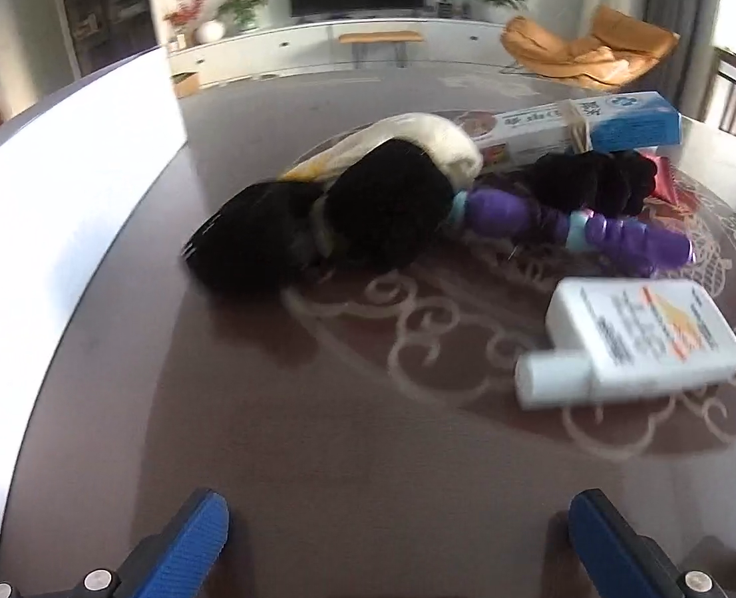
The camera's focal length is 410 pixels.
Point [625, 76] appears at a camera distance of 139 centimetres.
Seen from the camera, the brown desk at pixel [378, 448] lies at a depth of 12 centimetres.
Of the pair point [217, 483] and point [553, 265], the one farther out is point [553, 265].
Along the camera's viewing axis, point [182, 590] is 7 centimetres out.
